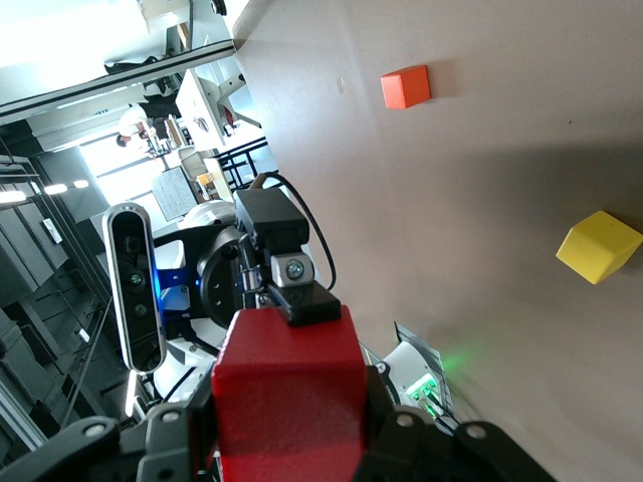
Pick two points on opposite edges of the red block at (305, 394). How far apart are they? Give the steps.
True size ≈ 4.7 cm
Edge pixels: (213, 394), (365, 394)
Size in pixels = 365 - 213 = 152 px
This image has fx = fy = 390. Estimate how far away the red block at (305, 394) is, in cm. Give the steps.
Depth = focal length · true size / size in pixels = 390 · 4.7 / 152 = 12.1 cm
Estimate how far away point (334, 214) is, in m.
1.147
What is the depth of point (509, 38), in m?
0.425
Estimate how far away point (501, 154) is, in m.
0.502
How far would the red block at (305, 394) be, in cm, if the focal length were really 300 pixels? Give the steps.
Depth = focal length · true size / size in pixels = 300 · 4.7 / 152 = 9.3 cm
